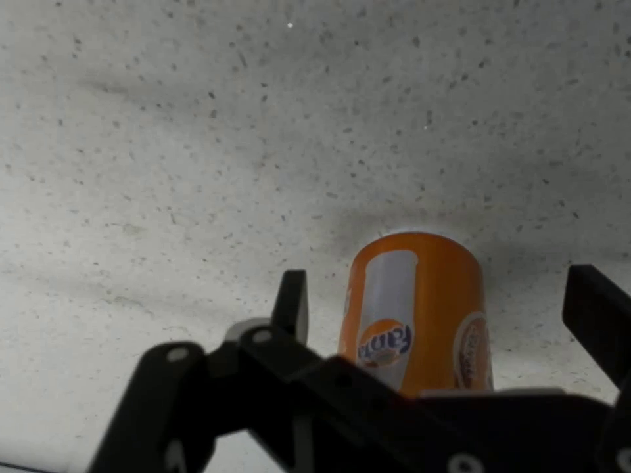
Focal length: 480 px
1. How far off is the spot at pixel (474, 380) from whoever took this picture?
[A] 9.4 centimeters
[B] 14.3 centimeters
B
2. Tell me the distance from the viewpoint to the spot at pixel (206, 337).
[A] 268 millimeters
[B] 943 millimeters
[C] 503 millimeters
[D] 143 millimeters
A
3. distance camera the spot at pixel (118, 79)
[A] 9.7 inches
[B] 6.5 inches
B
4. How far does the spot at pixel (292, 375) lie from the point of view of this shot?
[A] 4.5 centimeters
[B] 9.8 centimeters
B
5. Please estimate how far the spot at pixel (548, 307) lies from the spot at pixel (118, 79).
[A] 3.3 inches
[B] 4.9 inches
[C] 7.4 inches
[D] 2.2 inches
C
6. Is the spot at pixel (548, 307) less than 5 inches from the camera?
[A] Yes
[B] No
B
